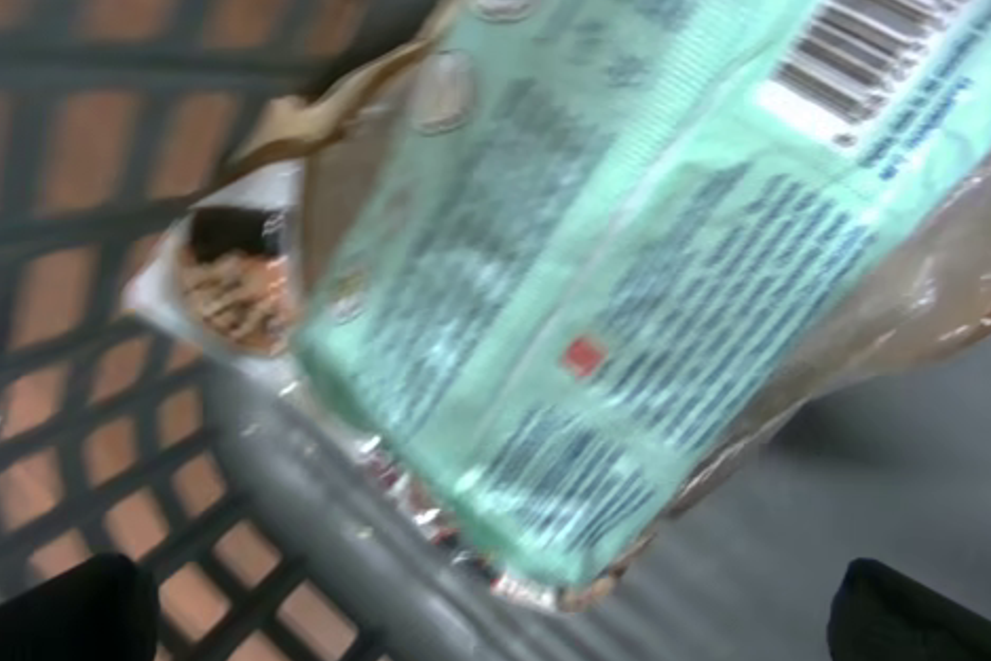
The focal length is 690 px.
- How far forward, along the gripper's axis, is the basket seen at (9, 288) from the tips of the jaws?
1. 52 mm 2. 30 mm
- 1. 52 mm
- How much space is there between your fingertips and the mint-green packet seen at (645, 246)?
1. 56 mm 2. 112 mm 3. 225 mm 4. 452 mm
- 1. 56 mm
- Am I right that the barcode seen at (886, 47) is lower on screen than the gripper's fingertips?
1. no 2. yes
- 1. no
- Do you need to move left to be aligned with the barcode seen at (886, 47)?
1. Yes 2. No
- 2. No
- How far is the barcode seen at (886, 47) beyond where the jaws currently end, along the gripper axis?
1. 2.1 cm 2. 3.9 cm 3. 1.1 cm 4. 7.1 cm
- 1. 2.1 cm
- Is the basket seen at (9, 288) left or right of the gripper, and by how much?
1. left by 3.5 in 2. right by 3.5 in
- 1. left by 3.5 in
